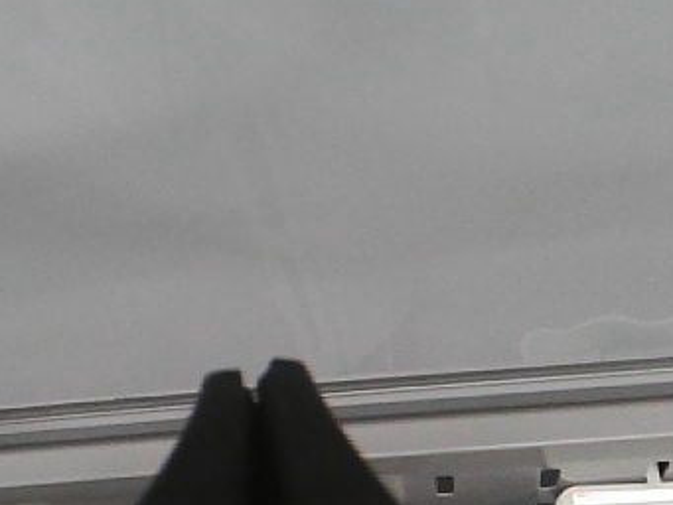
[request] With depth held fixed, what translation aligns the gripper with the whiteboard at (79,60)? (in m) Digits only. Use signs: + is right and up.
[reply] [-0.04, +0.02]
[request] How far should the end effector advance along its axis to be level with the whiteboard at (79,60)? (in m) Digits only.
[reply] 0.11
